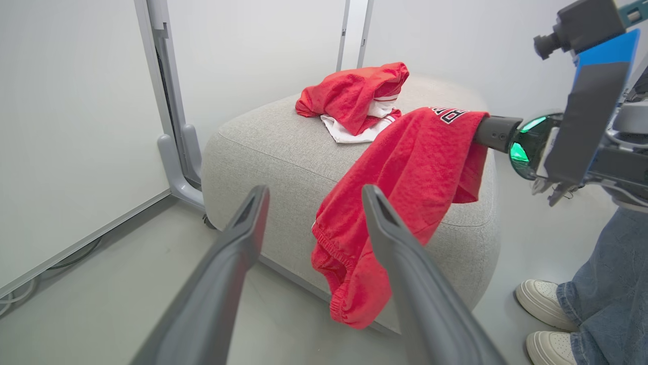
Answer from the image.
Compare the depth of the spot at (322, 162) and the spot at (119, 279). Which is farther? Answer in a sentence. -> Measured from the camera, the farther of the spot at (322, 162) and the spot at (119, 279) is the spot at (119, 279).
How much more distant from the viewpoint is the spot at (311, 43) than the seat at pixel (262, 147)? (in centimetres) Answer in a sentence. -> The depth gap between the seat at pixel (262, 147) and the farther spot at (311, 43) is 71.9 centimetres.
What distance is there between the seat at pixel (262, 147) and the spot at (592, 80)? (in centimetres) Answer in a sentence. -> The 3D distance between the seat at pixel (262, 147) and the spot at (592, 80) comes to 40.4 centimetres.
Is the spot at (364, 44) further away from the camera than the spot at (475, 22)? -> yep
Can you tell how far the spot at (347, 30) is from the camera? (in centimetres) Answer in a sentence. -> The spot at (347, 30) appears at a camera distance of 141.2 centimetres.
Find the distance between the spot at (592, 80) and the camera. (in centimetres) Answer in a sentence. -> Looking through the camera, the spot at (592, 80) is about 12.0 centimetres away.
distance the spot at (119, 279) and the spot at (311, 43)
(in centimetres) Answer in a sentence. -> The actual distance between the spot at (119, 279) and the spot at (311, 43) is close to 113.0 centimetres.
